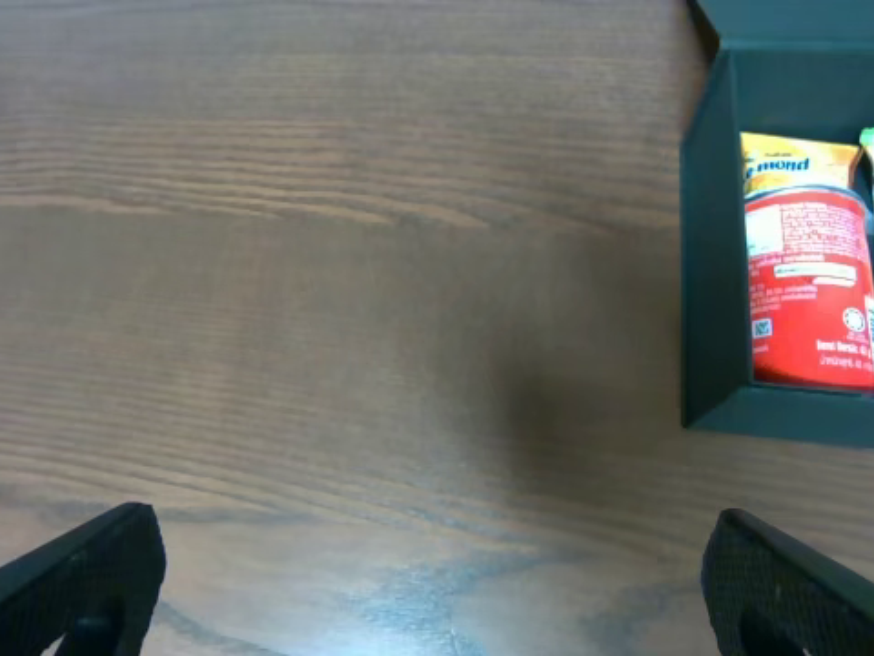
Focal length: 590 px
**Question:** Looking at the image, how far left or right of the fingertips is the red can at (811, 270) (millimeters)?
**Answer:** right 168 millimeters

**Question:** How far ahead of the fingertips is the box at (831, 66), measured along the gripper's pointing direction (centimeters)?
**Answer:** 25.6 centimeters

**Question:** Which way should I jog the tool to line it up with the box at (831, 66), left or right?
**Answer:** right

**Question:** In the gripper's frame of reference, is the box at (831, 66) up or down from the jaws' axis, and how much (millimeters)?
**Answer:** up 61 millimeters

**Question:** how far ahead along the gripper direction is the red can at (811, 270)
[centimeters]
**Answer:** 17.1 centimeters

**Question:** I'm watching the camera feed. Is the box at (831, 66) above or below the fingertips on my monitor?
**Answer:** above

